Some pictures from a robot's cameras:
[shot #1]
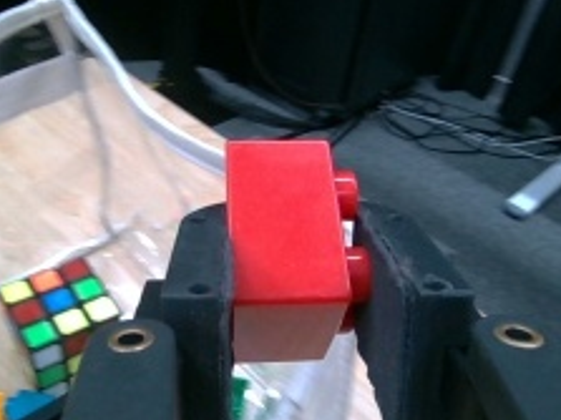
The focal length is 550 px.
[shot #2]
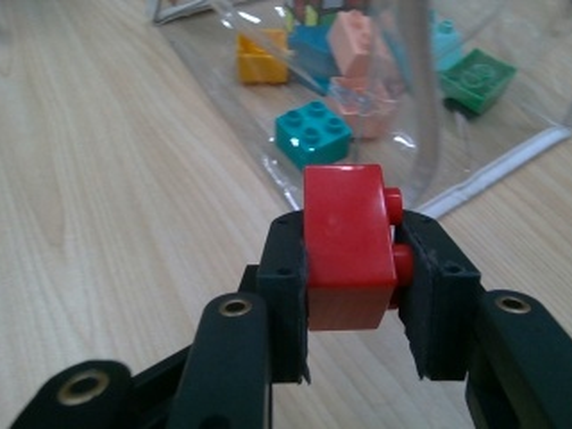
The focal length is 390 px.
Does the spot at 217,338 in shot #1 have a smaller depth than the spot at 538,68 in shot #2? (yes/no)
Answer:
Yes
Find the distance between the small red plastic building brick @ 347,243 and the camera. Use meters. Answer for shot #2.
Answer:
0.09
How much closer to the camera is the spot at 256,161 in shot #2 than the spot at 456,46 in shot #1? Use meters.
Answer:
1.85
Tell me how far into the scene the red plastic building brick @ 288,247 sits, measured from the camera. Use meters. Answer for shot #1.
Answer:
0.09
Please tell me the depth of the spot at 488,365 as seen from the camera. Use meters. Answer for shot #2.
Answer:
0.06
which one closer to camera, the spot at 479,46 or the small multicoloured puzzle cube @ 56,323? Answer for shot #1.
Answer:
small multicoloured puzzle cube @ 56,323
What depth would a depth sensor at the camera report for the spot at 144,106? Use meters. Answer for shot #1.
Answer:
0.23
